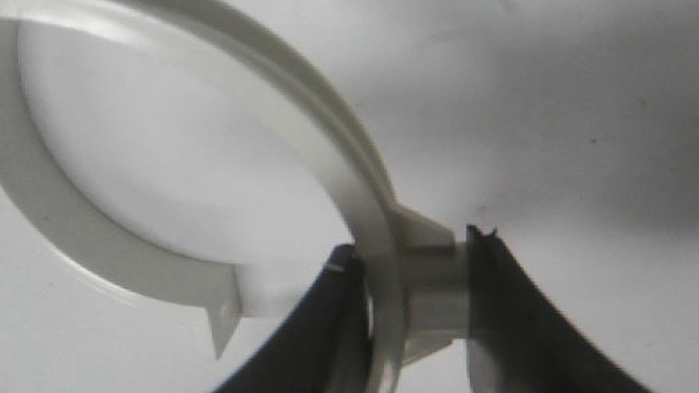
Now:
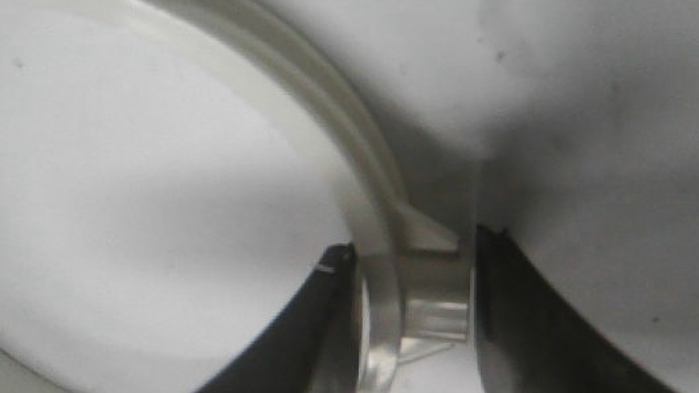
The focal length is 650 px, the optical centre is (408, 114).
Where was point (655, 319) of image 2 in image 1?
[594, 138]
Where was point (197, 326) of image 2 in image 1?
[252, 182]
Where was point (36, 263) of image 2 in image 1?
[129, 143]
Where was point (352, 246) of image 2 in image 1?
on the gripper
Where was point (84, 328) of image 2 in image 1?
[166, 193]
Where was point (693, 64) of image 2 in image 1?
out of view
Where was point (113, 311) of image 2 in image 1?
[188, 176]
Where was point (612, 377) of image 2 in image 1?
on the gripper
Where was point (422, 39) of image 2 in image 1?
out of view
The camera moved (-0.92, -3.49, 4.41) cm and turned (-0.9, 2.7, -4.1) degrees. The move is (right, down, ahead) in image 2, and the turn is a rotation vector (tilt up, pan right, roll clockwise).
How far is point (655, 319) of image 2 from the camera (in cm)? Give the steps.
Same point in image 1: (594, 138)
Lens distortion: small
Corrected for the turn = (594, 138) rotated by (0.9, -2.7, 4.1) degrees = (559, 140)
Disparity in y = 140 - 319 = -179 px
Pixels from centre = 140 - 114 = 26 px
Depth = (focal length * move down - pixels from centre * move ahead) / disparity = (650 * (-3.49) - 26 * 4.41) / (-179) = (-2268.5 - 114.66) / (-179) = -2383.16 / (-179) = 13.3 cm
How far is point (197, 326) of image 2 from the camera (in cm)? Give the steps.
Same point in image 1: (252, 182)
Lens distortion: small
Corrected for the turn = (252, 182) rotated by (0.9, -2.7, 4.1) degrees = (215, 160)
Disparity in y = 160 - 326 = -166 px
Pixels from centre = 160 - 114 = 46 px
Depth = (focal length * move down - pixels from centre * move ahead) / disparity = (650 * (-3.49) - 46 * 4.41) / (-166) = (-2268.5 - 202.86) / (-166) = -2471.36 / (-166) = 14.9 cm
